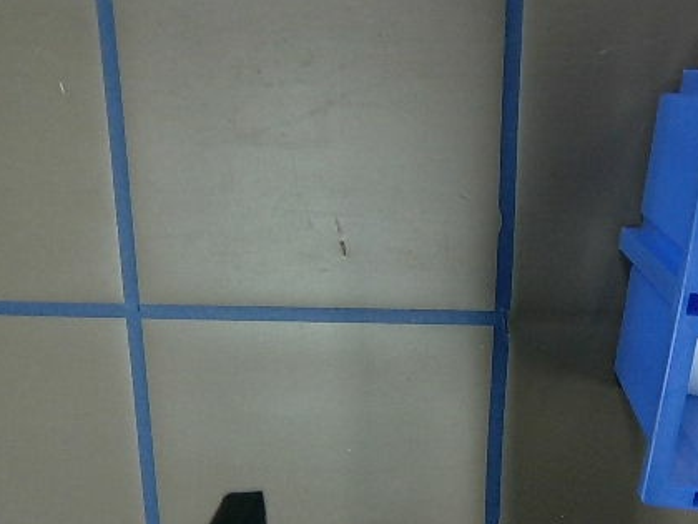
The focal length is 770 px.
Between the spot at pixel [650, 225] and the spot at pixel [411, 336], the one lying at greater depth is the spot at pixel [411, 336].
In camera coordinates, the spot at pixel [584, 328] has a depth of 48.0 cm.
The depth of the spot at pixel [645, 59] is 43.5 cm.
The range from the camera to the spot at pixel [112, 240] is 50.9 cm.
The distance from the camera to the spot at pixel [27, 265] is 52.1 cm.
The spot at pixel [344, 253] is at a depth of 49.0 cm.
